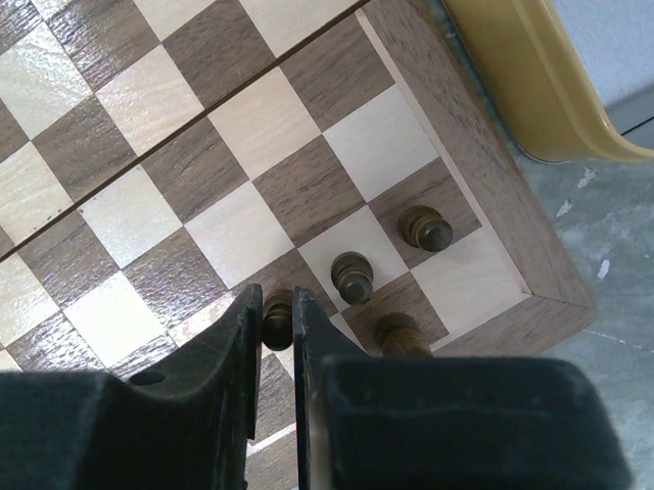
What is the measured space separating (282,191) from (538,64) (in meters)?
0.091

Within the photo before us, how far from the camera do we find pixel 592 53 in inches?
6.91

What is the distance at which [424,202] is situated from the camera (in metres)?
0.163

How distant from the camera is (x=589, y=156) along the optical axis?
150 mm

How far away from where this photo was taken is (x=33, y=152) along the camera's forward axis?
15.7 cm

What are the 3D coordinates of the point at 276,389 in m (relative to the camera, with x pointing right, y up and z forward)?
(-0.020, -0.058, 0.176)

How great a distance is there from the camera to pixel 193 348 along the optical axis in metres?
0.091

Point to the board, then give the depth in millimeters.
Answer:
[124, 215], 162 millimeters

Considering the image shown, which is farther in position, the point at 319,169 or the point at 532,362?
the point at 319,169

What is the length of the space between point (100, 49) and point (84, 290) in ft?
0.295

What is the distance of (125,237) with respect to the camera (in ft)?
0.536

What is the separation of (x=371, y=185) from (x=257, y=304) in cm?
6.3

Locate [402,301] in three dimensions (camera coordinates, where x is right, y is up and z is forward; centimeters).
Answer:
(2.8, -2.1, 17.0)

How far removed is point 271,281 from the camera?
16.8 centimetres

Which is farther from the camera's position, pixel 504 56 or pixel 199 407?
pixel 504 56

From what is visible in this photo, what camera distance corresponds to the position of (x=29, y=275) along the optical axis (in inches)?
6.52

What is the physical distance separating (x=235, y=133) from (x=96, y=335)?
0.097 meters

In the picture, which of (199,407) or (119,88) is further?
(119,88)
